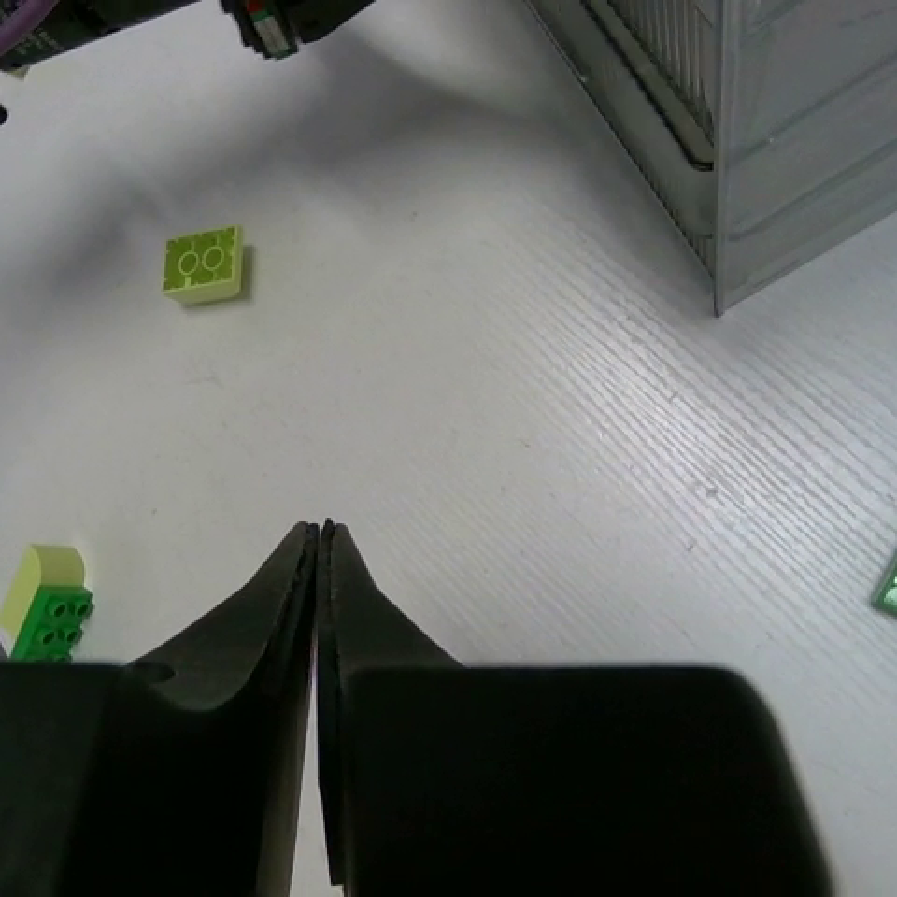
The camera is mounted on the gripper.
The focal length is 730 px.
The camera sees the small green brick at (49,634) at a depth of 15.6 inches.
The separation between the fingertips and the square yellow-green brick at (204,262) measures 10.8 inches.
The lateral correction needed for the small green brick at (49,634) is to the left.
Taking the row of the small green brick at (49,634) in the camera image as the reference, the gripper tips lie above it.
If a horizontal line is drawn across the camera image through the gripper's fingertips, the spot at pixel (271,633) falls below it.
